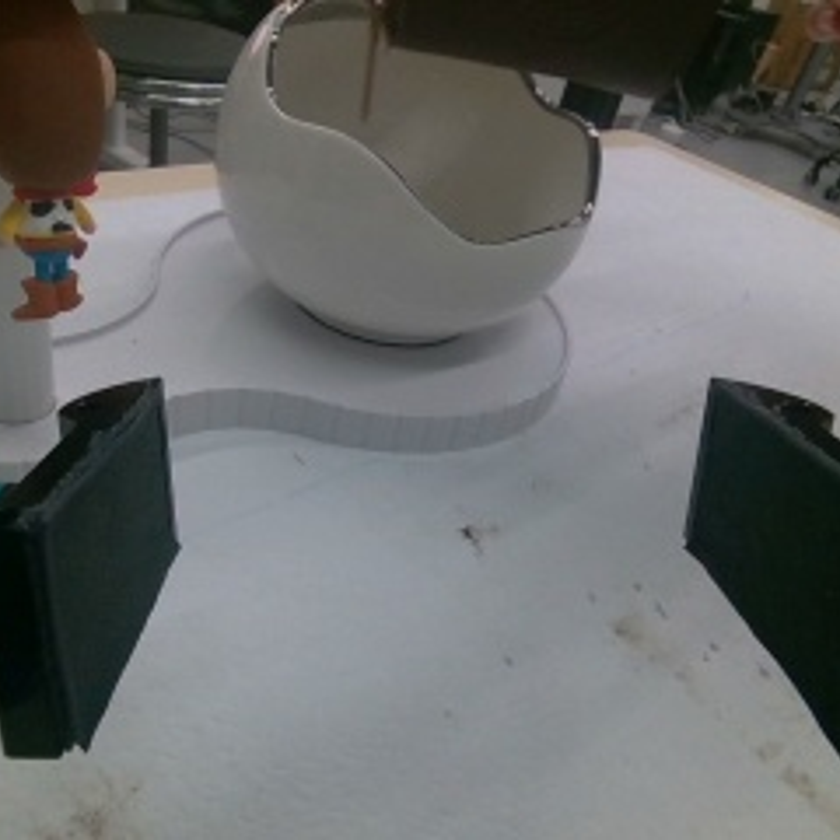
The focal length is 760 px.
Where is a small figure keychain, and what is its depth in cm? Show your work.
Pixel: (47, 218)
Opposite edges: (41, 190), (58, 311)
Apparent size = sqrt((58 - 41)^2 + (311 - 190)^2) = 122 px
Real size: about 2.5 cm
Distance from the camera = focal length * real size / apparent size = 760 * 2.5 / 122 = 15.6 cm
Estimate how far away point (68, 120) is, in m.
0.139
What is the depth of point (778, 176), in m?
3.487
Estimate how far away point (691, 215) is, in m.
0.555
